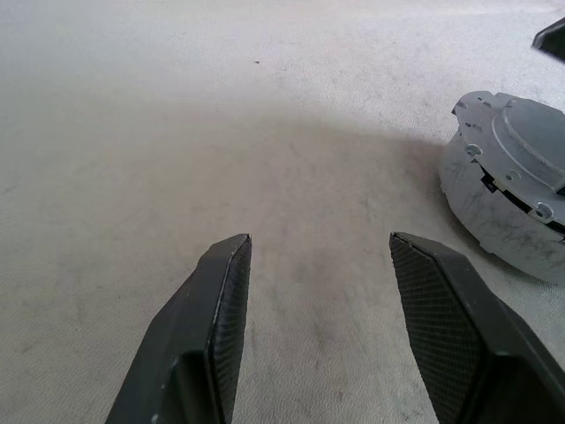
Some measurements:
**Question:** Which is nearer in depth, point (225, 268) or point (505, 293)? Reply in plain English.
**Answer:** Pretty sure it's point (225, 268).

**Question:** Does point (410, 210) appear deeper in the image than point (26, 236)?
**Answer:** Yes.

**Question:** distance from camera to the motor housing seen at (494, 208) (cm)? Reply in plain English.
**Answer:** The camera is 12.8 cm from the motor housing seen at (494, 208).

